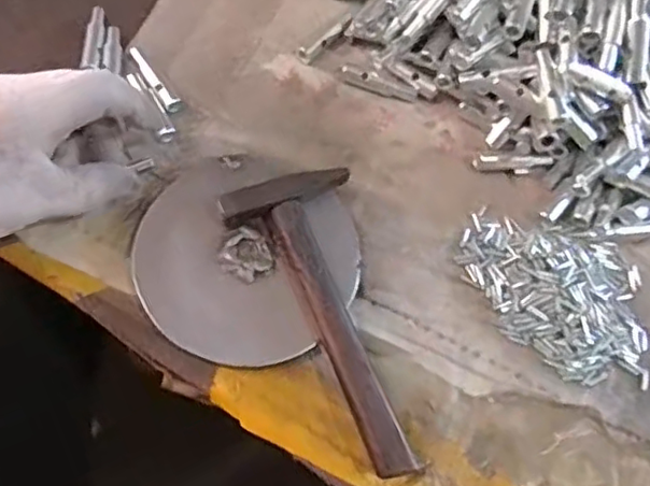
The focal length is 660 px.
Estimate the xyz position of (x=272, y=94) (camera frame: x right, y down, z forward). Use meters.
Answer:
(-0.034, -0.097, 0.422)

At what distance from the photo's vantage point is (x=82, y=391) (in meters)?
0.532

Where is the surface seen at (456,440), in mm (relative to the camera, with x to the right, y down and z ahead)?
(71, 107, 360)

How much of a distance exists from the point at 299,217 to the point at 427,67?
138 mm

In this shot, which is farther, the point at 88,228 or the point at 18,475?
the point at 18,475

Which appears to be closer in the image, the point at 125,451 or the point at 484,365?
the point at 484,365

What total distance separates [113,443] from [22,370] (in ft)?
0.323

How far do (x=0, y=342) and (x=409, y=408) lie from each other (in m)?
0.324

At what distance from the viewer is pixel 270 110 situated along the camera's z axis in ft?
1.369

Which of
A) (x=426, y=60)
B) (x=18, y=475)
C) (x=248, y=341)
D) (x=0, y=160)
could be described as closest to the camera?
(x=0, y=160)

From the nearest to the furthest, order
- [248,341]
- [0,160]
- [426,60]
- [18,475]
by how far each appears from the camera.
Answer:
[0,160] → [248,341] → [426,60] → [18,475]

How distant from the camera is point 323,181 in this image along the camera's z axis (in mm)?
396

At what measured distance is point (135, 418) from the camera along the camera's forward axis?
1.797ft

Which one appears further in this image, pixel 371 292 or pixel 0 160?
pixel 371 292

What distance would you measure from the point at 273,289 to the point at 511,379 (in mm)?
142

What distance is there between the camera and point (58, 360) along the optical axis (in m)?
0.518

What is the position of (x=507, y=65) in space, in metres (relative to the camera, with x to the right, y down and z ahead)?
(0.110, -0.108, 0.401)

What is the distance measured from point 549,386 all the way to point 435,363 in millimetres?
65

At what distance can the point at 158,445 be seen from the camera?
55.2cm

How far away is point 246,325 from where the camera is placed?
0.360 m

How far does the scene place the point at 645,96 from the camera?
39.0 cm

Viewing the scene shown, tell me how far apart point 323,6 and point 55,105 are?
212 mm

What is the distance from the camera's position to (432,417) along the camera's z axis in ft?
1.184
